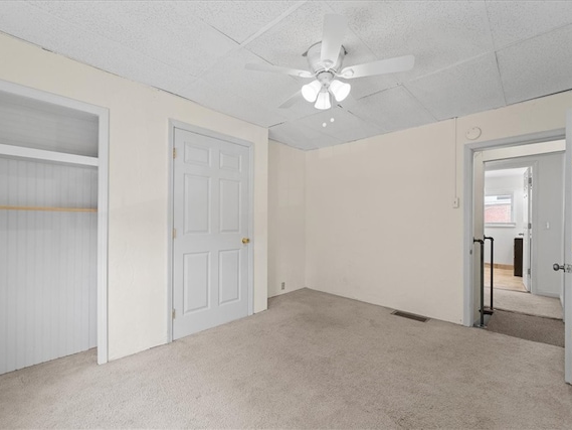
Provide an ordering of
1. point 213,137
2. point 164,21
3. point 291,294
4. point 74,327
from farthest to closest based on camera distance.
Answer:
point 291,294 → point 213,137 → point 74,327 → point 164,21

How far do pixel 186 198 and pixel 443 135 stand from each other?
3.20 metres

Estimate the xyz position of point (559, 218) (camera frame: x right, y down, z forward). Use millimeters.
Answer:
(4561, 51, 4617)

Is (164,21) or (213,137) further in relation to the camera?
(213,137)

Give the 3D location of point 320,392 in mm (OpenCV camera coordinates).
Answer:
(245, 1279, 1954)

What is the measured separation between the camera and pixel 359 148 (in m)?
4.21

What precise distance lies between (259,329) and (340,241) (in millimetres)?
2022

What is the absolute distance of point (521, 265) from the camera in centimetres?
615

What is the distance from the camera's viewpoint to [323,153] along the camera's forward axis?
15.3 ft

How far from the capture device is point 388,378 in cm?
214

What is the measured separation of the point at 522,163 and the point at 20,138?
7193 mm

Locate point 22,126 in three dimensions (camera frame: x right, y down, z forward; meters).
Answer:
(-2.20, -0.74, 2.20)

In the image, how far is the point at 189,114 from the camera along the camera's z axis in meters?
2.90

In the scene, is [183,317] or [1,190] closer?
[1,190]

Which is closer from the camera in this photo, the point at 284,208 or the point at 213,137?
the point at 213,137

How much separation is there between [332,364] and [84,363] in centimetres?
214

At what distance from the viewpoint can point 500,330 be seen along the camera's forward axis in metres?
3.17

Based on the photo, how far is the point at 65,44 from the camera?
1978 millimetres

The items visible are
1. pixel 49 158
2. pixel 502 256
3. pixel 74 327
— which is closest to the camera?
pixel 49 158

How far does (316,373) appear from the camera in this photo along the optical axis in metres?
2.20

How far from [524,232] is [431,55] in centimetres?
601

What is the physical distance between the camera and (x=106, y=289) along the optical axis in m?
2.30

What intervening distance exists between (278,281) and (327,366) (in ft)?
7.15
